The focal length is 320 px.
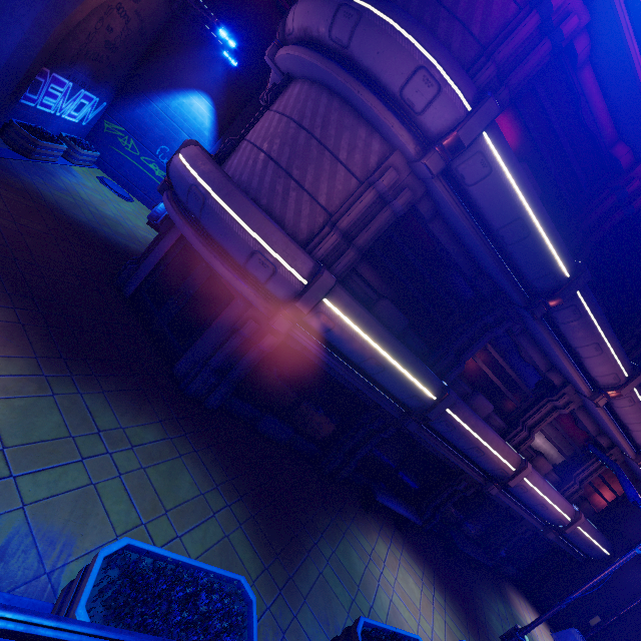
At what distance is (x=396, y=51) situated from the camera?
19.9 feet

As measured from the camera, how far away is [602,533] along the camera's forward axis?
1556cm

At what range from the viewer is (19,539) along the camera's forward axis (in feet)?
12.5

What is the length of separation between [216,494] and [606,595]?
1921 centimetres

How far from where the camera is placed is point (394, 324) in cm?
884

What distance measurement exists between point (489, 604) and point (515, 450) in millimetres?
5926

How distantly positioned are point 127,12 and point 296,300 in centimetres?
1467

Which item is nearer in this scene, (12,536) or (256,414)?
(12,536)

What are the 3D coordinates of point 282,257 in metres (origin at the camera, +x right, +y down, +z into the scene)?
(-0.79, -1.32, 6.75)

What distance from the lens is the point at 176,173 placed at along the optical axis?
7.55 metres

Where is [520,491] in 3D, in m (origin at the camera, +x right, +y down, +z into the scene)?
(7.26, 6.21, 11.65)

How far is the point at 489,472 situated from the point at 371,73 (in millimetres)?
12304

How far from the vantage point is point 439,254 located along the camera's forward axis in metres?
8.68

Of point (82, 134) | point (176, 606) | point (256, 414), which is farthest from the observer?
point (82, 134)

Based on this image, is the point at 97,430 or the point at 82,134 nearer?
the point at 97,430

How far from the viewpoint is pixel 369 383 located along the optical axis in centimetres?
886

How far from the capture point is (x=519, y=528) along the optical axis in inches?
547

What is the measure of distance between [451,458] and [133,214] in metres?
17.3

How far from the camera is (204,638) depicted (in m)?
3.64

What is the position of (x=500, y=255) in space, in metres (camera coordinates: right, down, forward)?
(4.59, -1.65, 8.18)

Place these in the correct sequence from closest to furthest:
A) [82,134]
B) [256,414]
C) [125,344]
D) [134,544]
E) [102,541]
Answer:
[134,544] < [102,541] < [125,344] < [256,414] < [82,134]

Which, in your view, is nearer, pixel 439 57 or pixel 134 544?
pixel 134 544

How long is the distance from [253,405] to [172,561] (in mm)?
5159
